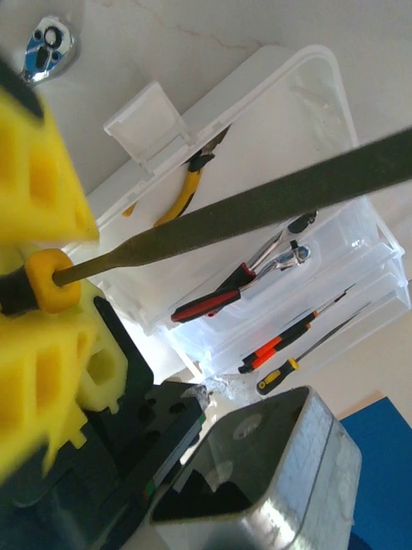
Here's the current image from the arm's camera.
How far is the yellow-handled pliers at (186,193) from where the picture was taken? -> I'd estimate 32.8 centimeters.
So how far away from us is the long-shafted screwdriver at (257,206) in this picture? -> It's roughly 5.7 centimeters from the lens.
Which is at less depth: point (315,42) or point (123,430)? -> Going with point (123,430).
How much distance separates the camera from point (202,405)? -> 13.9 centimeters, roughly.
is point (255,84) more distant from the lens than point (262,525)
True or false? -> True.
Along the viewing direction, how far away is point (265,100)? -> 30.4 centimeters.
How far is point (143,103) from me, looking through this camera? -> About 23.1 centimeters from the camera.
